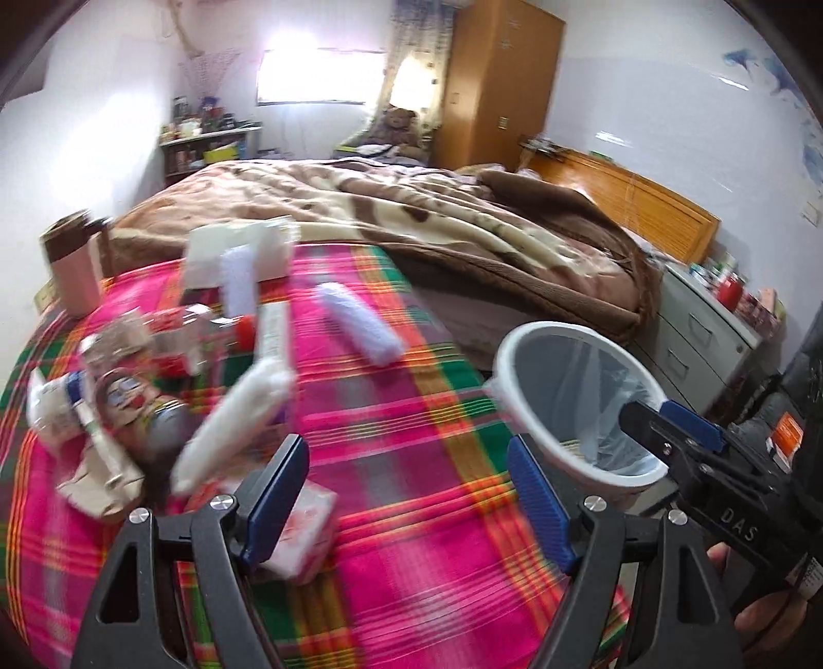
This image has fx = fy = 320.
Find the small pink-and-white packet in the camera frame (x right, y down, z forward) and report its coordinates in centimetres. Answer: (-4.9, 8.4, 13.1)
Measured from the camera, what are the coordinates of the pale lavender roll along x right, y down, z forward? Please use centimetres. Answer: (-4.0, -2.6, 27.1)
